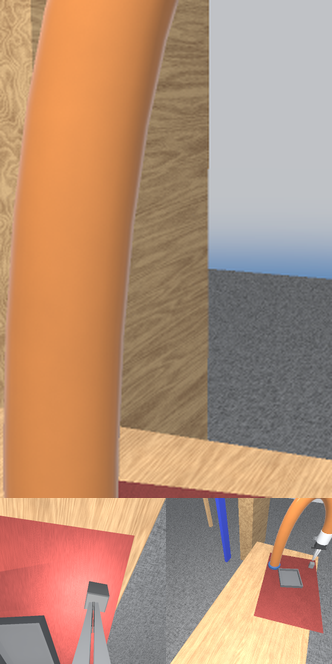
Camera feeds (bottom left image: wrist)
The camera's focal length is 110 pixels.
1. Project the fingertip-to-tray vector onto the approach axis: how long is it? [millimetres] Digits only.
55
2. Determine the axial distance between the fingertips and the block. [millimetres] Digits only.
17
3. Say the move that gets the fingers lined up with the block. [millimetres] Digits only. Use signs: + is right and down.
+5, -2
